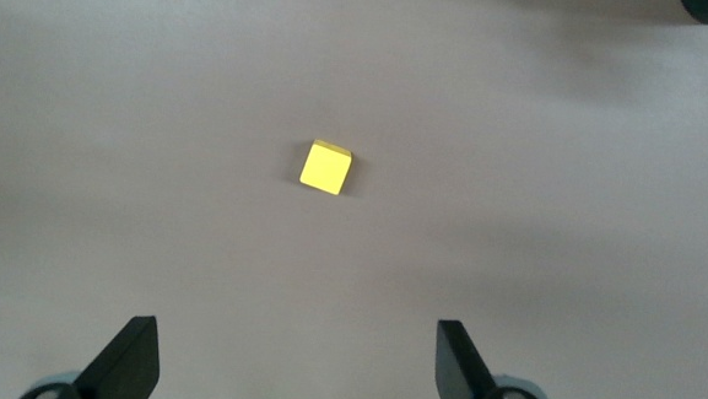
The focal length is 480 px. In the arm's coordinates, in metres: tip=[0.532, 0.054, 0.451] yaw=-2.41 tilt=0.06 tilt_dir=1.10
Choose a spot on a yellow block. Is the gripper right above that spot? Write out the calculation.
Yellow block: at (328, 162)
Spot straight below the gripper: (340, 162)
Gap right in the image ≈ -0.015 m
Gap up in the image ≈ 0.000 m
Image right, in the arm's axes = (cos(yaw), sin(yaw)) = (cos(-2.41), sin(-2.41)) = (-0.744, -0.668)
Image up, in the arm's axes = (-sin(yaw), cos(yaw)) = (0.668, -0.744)
Move = gap right × image right + gap up × image up = -0.015 × (-0.744, -0.668) + 0.000 × (0.668, -0.744) = (0.011, 0.010) m
Goal = tip + move = (0.532, 0.054) + (0.011, 0.010) = (0.543, 0.064) m
Length of the move = √(0.011² + 0.010²) = 0.015 m
Lined up (within 0.02 m)? 0.015 < 0.02, so yes
